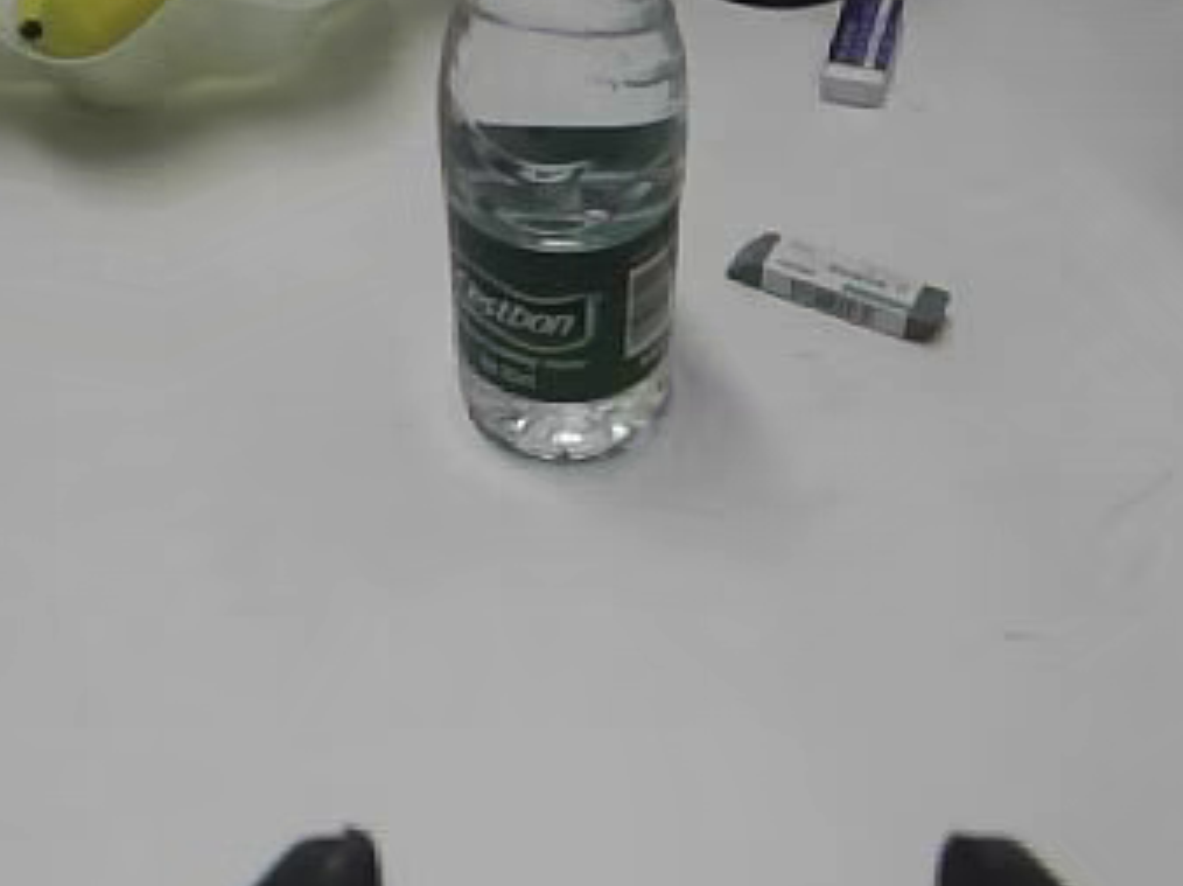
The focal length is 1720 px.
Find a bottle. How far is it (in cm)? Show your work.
Pixel: (561, 141)
Edge pixels: (442, 119), (687, 119)
Apparent span = 687 - 442 = 245 px
Physical span ≈ 5.4 cm
Depth = focal length × physical span / apparent span = 1720 × 5.4 / 245 = 37.9 cm
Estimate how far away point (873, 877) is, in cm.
38.3
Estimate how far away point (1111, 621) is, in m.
0.428
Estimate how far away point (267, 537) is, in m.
0.440
